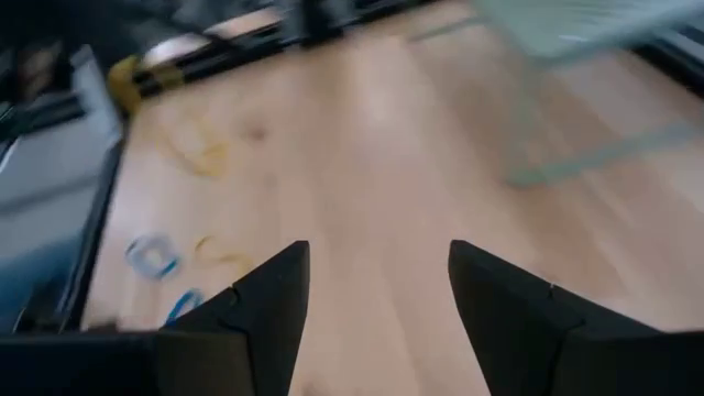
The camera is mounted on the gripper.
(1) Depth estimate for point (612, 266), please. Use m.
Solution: roughly 0.302 m
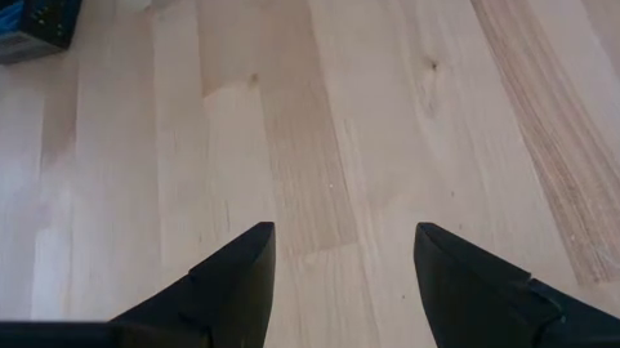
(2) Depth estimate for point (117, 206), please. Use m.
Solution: roughly 0.317 m
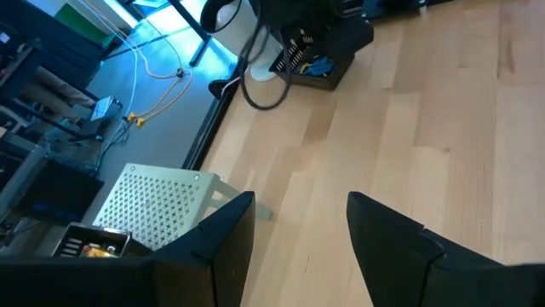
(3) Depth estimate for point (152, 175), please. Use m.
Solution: roughly 0.425 m
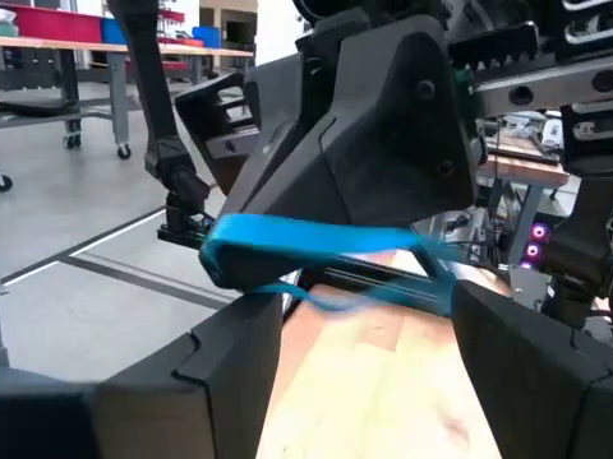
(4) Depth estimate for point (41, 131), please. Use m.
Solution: roughly 4.684 m
